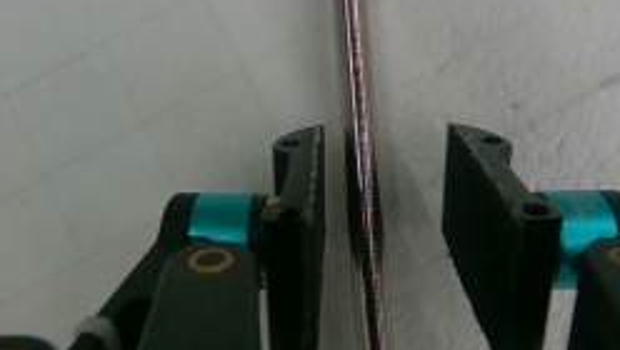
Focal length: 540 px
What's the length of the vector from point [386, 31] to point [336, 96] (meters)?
Just about 0.018 m.

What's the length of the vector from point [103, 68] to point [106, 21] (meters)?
Just about 0.011 m.

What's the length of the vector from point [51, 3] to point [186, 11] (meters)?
Just about 0.030 m.

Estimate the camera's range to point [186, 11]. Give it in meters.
Its depth is about 0.117 m.

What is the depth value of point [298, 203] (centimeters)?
7.1 cm, roughly.

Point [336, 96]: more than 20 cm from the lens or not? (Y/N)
N

